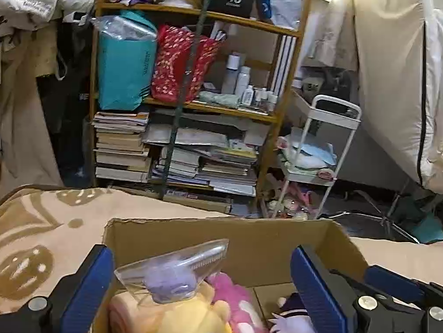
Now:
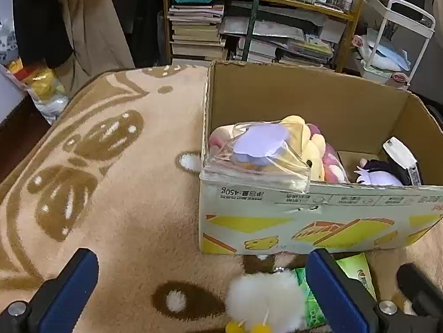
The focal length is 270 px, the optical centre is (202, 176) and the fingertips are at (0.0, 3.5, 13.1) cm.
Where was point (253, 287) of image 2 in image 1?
out of view
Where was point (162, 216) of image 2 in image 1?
out of view
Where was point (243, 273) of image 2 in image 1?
out of view
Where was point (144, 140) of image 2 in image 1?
[52, 283]
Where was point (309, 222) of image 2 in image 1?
out of view
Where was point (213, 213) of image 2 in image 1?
out of view
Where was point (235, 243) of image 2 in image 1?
out of view
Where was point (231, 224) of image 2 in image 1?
out of view
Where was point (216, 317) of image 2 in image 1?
out of view
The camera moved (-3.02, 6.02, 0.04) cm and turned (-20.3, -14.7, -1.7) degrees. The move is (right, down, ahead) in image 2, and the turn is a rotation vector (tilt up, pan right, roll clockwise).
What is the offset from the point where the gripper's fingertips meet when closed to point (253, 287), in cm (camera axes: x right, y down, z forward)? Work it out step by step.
Same point in image 1: out of view, so can't triangulate
Depth ≈ 17.7 cm
Right of the camera ≈ 3.6 cm
Down from the camera ≈ 7.9 cm
From the fingertips = (right, down, depth) − fingertips = (3.6, 7.9, 17.7) − (0.0, 3.5, 13.1) = (3.6, 4.4, 4.6) cm
If I closed now, would that point be between the fingertips? no
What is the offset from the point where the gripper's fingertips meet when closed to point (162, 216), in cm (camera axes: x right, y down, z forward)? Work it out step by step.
Same point in image 1: out of view, so can't triangulate
Depth ≈ 25.8 cm
Right of the camera = (x − centre x) × depth ÷ focal length = (162 − 202) × 25.8 ÷ 270 = -3.8 cm
Down from the camera = (y − centre y) × depth ÷ focal length = (216 − 176) × 25.8 ÷ 270 = 3.8 cm
From the fingertips = (right, down, depth) − fingertips = (-3.8, 3.8, 25.8) − (0.0, 3.5, 13.1) = (-3.8, 0.3, 12.7) cm
If I closed now, would that point be between the fingertips? no
